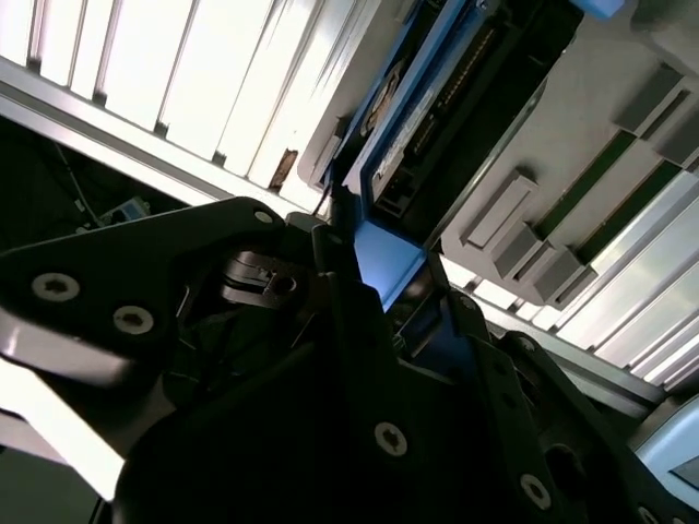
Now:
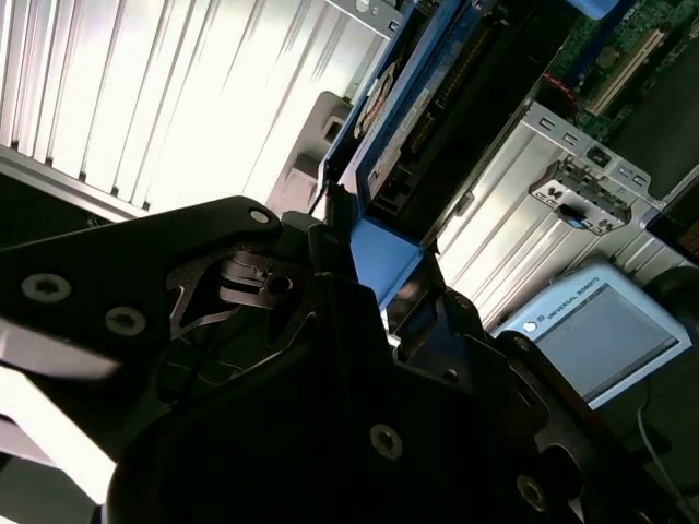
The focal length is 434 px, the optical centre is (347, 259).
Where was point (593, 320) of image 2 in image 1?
out of view
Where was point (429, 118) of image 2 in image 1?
moved
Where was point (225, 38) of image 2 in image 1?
out of view
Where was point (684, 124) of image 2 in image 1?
out of view
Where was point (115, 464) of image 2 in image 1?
on the gripper
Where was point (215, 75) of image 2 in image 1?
out of view
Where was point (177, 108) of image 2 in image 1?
out of view
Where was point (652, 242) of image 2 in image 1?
out of view
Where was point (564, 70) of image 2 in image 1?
out of view
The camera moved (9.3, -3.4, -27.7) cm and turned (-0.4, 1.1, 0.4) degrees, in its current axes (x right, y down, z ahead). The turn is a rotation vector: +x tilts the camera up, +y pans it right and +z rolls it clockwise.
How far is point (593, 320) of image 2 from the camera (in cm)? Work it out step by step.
Match in image 1: out of view, so can't triangulate
Estimated depth ≈ 57.0 cm
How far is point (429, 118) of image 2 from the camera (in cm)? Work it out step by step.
Match in image 1: it moved, so can't triangulate
Estimated depth ≈ 12.9 cm
